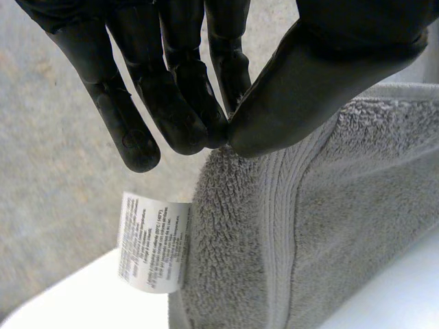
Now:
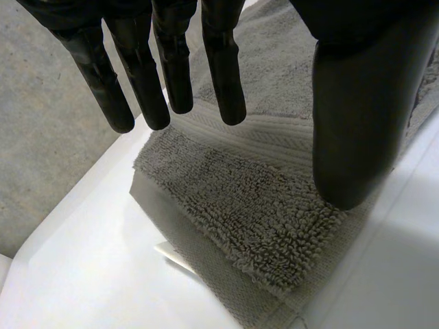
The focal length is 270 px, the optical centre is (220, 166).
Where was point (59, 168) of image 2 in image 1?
[73, 252]
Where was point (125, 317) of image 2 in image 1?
out of view
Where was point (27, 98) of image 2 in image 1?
[76, 191]
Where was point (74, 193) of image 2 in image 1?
[78, 281]
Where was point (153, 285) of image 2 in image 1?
out of view
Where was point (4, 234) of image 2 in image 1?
[0, 300]
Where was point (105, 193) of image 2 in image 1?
[111, 312]
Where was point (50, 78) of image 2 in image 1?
[100, 180]
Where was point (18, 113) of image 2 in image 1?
[63, 201]
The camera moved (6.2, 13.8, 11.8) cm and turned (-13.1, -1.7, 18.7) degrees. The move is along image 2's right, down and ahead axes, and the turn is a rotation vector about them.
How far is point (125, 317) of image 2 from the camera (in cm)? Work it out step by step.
Match in image 1: out of view, so can't triangulate
Estimated depth ≈ 18.0 cm
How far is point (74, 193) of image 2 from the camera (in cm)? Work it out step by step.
Match in image 1: (78, 281)
Lens distortion: small
Corrected for the turn = (78, 281) rotated by (13.1, 1.7, -18.7) degrees = (129, 247)
Shift in x = 129 - 74 = 55 px
Pixels from centre = 129 - 220 = -91 px
Depth = (focal length * move right - pixels from centre * move ahead) / shift = (270 * 6.2 - (-91) * 11.8) / 55 = (1674 - (-1073.8)) / 55 = 2747.8 / 55 = 50.0 cm
